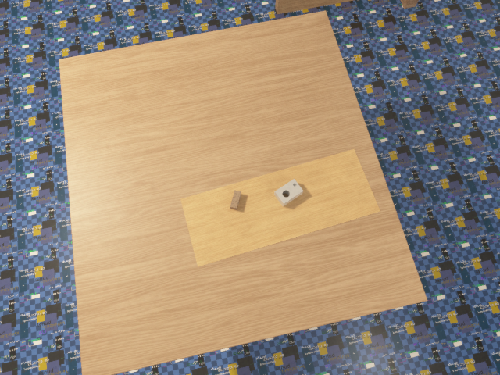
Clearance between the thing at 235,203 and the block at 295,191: 9.7 cm
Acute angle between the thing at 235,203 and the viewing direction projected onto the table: 14°
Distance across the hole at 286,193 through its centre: 2.1 cm
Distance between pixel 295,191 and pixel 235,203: 17.8 cm
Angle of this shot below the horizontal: 72°
